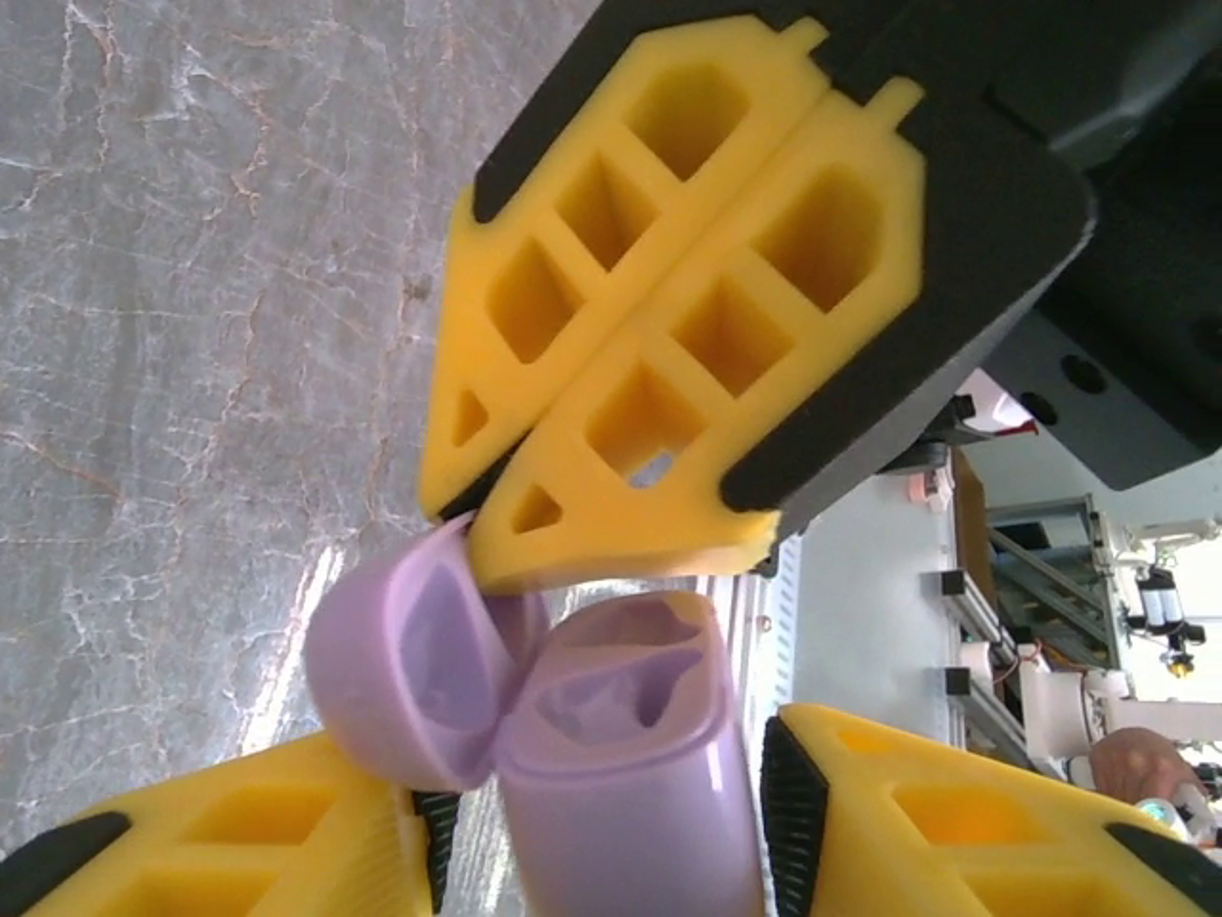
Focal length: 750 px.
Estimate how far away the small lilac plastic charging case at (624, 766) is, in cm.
6.2
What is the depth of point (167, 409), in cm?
21.5
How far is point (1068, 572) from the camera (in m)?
2.930
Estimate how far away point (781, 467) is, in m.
0.068
